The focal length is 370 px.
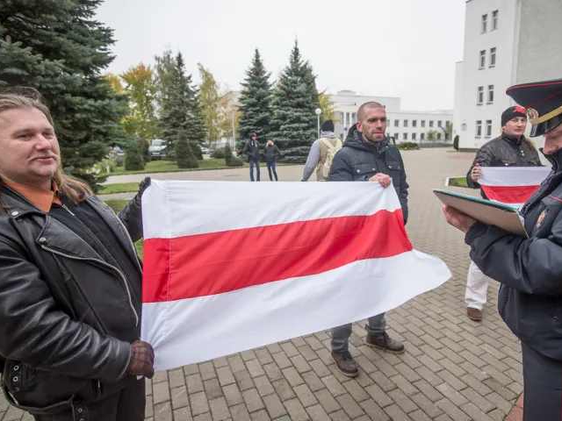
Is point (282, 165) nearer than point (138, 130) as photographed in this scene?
Yes

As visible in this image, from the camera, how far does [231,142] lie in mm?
51221

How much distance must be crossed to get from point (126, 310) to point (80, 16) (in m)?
9.86

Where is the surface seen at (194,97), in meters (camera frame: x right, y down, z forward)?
(-7.84, -10.40, 34.89)

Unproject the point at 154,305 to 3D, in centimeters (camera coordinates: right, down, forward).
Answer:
(-65, 50, 200)

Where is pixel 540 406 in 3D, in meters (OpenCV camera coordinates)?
(1.22, 0.93, 1.63)

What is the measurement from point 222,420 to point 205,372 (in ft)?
2.33

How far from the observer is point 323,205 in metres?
2.75

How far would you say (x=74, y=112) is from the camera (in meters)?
8.31

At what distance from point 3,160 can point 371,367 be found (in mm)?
3147

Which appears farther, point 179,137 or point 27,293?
point 179,137

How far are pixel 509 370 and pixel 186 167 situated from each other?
25.4m

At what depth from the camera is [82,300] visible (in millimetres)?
1669

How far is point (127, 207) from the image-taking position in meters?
2.31

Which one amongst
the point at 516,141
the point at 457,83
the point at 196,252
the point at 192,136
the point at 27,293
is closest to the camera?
the point at 27,293

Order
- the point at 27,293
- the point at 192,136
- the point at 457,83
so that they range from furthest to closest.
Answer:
the point at 457,83 > the point at 192,136 > the point at 27,293

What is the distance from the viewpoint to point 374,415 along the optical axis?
110 inches

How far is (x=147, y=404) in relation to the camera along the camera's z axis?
314 centimetres

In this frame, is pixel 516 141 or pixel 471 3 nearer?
pixel 516 141

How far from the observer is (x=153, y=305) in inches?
78.3

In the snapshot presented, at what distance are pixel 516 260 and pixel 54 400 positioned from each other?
2.09 meters

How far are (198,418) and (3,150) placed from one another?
2.32m

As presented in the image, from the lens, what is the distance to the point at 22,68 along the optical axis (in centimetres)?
662
